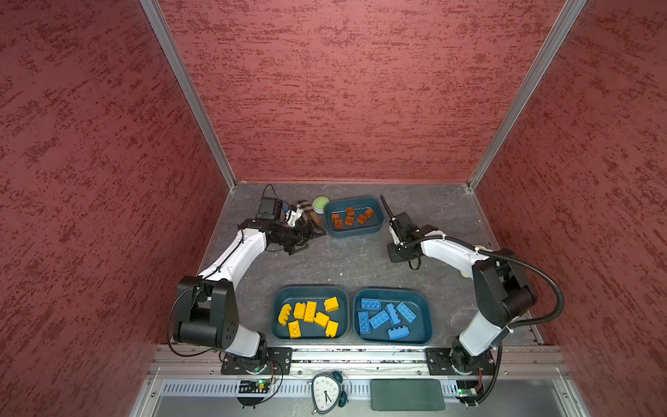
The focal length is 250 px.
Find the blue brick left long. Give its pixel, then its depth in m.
(363, 317), 0.844 m
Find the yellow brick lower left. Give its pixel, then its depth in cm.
(299, 310), 82.5 cm
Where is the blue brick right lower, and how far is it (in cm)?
(402, 307), 85.2 cm
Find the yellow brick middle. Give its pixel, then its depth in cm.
(321, 319), 80.9 cm
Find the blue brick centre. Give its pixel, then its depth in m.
(381, 317), 0.818 m
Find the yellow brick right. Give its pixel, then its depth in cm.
(331, 304), 84.1 cm
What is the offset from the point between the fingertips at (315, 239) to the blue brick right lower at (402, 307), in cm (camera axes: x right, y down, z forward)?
29.5, 23.1, -0.6
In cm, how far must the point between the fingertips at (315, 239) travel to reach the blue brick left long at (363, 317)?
30.6
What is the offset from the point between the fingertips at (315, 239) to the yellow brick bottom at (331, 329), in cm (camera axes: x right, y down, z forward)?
5.6, 27.4, -7.3
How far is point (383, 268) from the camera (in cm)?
96.1
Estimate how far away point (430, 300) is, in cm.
88.2
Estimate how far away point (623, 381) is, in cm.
60.1
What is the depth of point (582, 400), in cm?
70.4
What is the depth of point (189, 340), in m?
0.441
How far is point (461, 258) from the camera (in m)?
0.556
